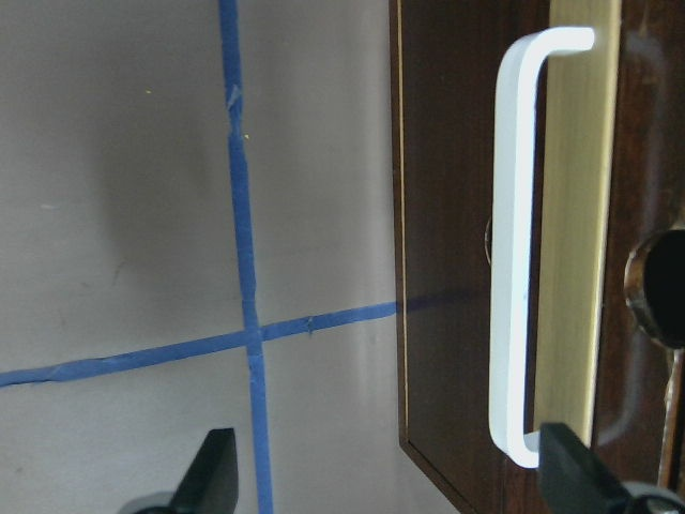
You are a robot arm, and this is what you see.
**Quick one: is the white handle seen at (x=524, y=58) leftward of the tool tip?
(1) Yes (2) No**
(2)

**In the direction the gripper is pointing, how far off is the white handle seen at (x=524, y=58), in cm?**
1.7 cm.

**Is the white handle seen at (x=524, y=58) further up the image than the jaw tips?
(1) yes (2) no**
(1)

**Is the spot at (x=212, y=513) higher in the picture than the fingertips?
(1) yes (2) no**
(2)

